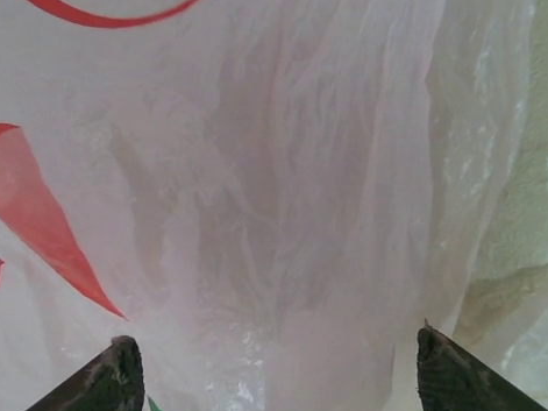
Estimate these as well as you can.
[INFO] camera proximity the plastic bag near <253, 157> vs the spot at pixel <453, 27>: The spot at pixel <453, 27>.
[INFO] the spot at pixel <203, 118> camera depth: 11 cm.
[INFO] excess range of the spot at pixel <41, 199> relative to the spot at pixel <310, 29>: 4 cm.
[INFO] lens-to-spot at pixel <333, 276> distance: 11 cm.
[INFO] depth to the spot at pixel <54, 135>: 13 cm.
